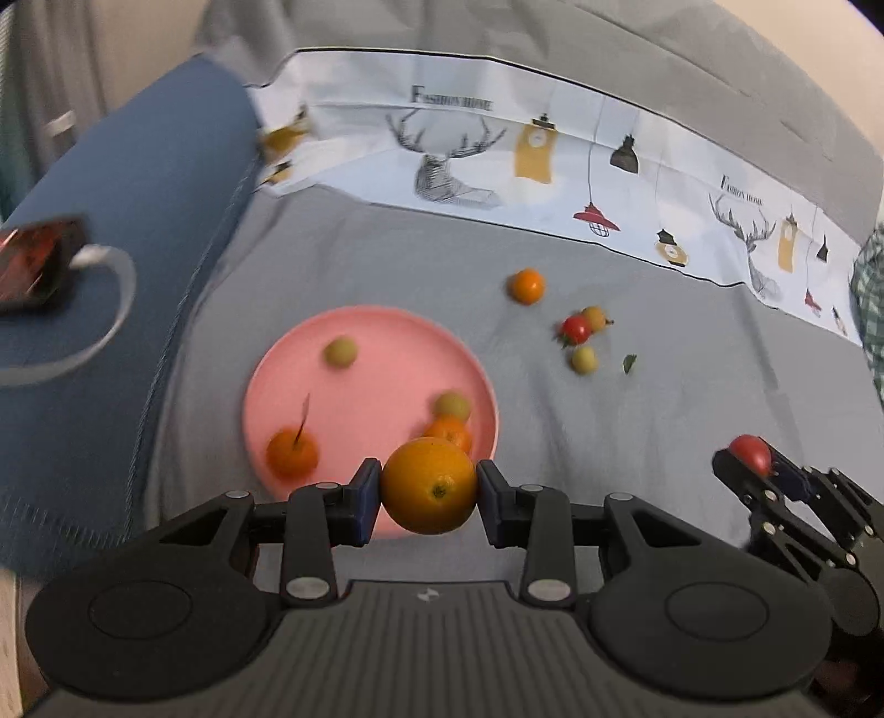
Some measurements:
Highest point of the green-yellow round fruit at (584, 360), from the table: 1.6 cm
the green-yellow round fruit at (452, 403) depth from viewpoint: 32.9 cm
